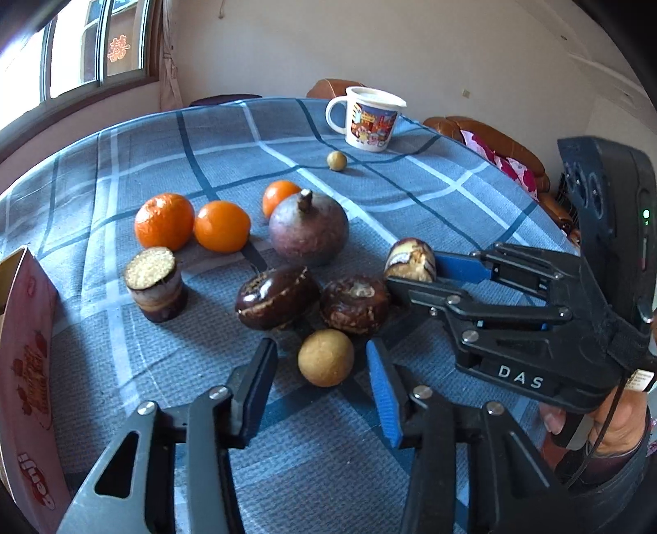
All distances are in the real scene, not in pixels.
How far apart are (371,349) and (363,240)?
4.43 inches

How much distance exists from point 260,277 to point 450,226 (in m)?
0.22

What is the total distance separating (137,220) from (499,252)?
0.26 m

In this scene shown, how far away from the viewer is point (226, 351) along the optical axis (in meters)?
0.12

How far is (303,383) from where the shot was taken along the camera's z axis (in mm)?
117

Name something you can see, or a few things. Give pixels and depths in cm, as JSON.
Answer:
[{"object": "upright sugarcane stub", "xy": [156, 283], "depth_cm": 10.9}, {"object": "big purple round fruit", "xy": [308, 230], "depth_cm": 14.2}, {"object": "tan longan", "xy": [325, 357], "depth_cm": 10.5}]

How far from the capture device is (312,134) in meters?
0.36

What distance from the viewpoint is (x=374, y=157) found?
1.143 ft

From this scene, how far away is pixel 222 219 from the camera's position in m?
0.15

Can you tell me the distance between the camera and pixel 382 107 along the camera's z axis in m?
0.30

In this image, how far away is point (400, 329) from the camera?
0.15 meters

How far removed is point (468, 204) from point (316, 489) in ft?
1.16

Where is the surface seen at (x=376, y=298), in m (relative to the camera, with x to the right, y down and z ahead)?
(0.029, 0.009, 0.128)

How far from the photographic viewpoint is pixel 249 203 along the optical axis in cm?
21.2

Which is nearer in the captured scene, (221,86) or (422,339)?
(422,339)

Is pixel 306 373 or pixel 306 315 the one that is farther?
pixel 306 315

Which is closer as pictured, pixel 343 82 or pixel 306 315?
pixel 306 315

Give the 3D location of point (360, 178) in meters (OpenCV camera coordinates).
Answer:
(0.048, -0.125, 0.283)
